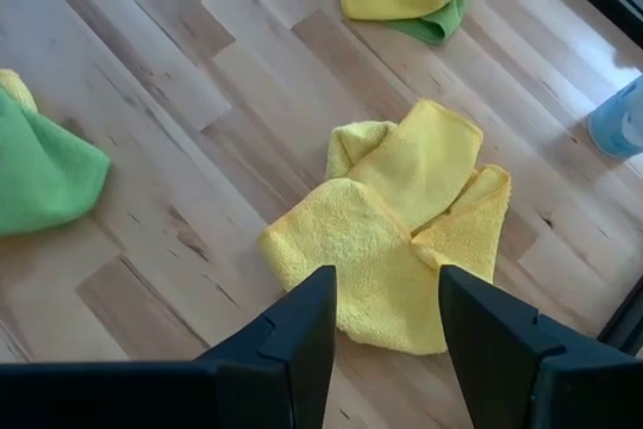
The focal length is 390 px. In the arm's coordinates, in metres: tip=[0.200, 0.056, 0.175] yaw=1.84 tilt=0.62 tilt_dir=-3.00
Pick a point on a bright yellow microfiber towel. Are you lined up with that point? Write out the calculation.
Bright yellow microfiber towel: pixel (404, 212)
Where the gripper would land if it went straight down: (350, 302)
Error right in the picture ≈ 0.041 m
Error up in the picture ≈ 0.069 m
Picture right, in the arm's axes = (cos(yaw), sin(yaw)) = (cos(1.84), sin(1.84)) = (-0.266, 0.964)
Picture up, in the arm's axes = (-sin(yaw), cos(yaw)) = (-0.964, -0.266)
Move = error right · picture right + error up · picture up = 0.041 · (-0.266, 0.964) + 0.069 · (-0.964, -0.266) = (-0.077, 0.021) m
Target = tip + move = (0.200, 0.056) + (-0.077, 0.021) = (0.123, 0.077) m
Distance to move = √((-0.077)² + 0.021²) = 0.080 m
Lined up (within 0.02 m)? 0.080 ≥ 0.02, so no
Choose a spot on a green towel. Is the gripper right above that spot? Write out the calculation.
Green towel: pixel (36, 168)
Where the gripper would land if it went straight down: (350, 302)
Error right in the picture ≈ -0.213 m
Error up in the picture ≈ 0.085 m
Picture right, in the arm's axes = (cos(yaw), sin(yaw)) = (cos(1.84), sin(1.84)) = (-0.266, 0.964)
Picture up, in the arm's axes = (-sin(yaw), cos(yaw)) = (-0.964, -0.266)
Move = error right · picture right + error up · picture up = -0.213 · (-0.266, 0.964) + 0.085 · (-0.964, -0.266) = (-0.025, -0.228) m
Target = tip + move = (0.200, 0.056) + (-0.025, -0.228) = (0.175, -0.172) m
Distance to move = √((-0.025)² + (-0.228)²) = 0.229 m
Lined up (within 0.02 m)? 0.229 ≥ 0.02, so no
